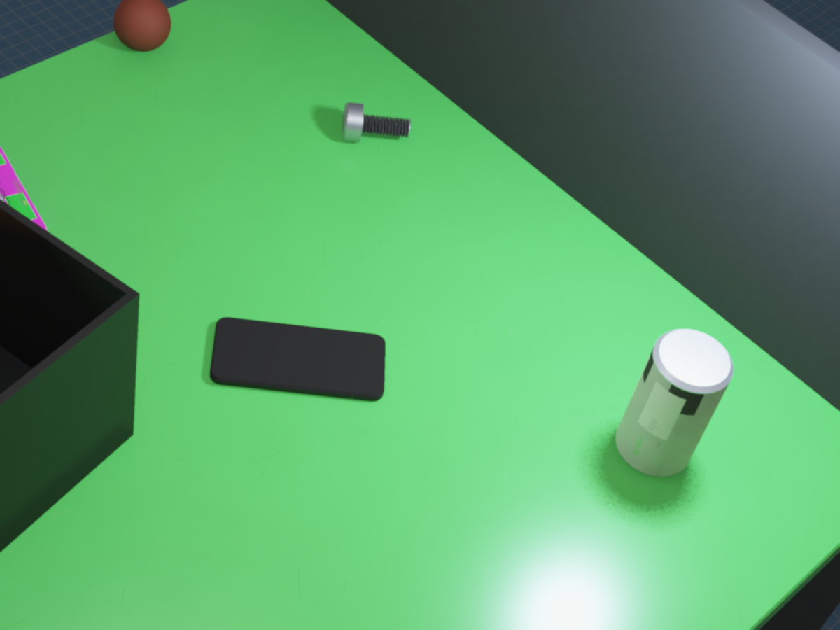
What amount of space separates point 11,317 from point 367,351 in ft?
0.971

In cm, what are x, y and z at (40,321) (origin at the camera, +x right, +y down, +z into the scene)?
(-29.6, 0.5, 117.3)

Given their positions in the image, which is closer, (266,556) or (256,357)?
(266,556)

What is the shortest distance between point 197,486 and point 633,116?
51.7 centimetres

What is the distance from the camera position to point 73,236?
1333 mm

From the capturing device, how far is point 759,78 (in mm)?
1242

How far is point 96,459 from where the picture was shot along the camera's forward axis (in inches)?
46.08

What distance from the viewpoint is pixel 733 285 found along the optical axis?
1371mm

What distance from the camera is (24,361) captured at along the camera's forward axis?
1.227 m

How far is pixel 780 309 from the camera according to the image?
1343 millimetres

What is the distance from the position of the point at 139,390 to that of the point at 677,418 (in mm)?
436

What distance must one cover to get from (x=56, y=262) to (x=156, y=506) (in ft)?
0.672

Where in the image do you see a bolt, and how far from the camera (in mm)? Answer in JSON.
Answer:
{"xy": [370, 124], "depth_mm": 1461}

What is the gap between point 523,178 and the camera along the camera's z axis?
1.482 meters

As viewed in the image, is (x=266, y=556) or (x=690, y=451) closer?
(x=266, y=556)

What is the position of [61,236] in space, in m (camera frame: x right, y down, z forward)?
(-0.316, -0.069, 1.330)

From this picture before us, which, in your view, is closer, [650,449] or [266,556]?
[266,556]

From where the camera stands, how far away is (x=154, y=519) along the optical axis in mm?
1156

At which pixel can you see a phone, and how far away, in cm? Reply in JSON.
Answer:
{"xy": [298, 359], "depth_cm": 127.3}
